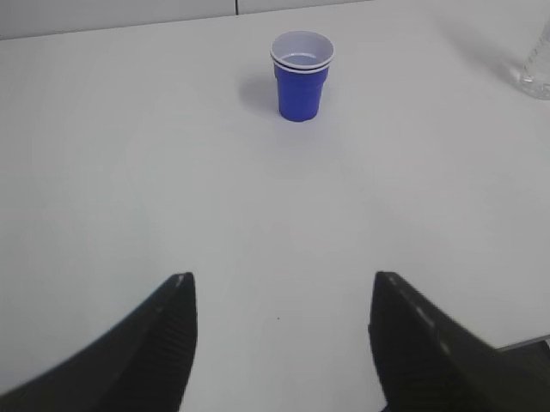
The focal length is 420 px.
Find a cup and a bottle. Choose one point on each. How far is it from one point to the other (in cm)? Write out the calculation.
Cup: pixel (302, 55), depth ≈ 51.6 cm
Bottle: pixel (535, 73), depth ≈ 55.5 cm
Gap in the image plane ≈ 30.6 cm
Depth gap = 55.5 - 51.6 = 3.9 cm
Total distance = sqrt(gap in the image plane^2 + depth gap^2) = sqrt(30.6^2 + 3.9^2) = 30.8 cm
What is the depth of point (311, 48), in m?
0.509
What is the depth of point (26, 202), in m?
0.441
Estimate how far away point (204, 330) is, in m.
0.359
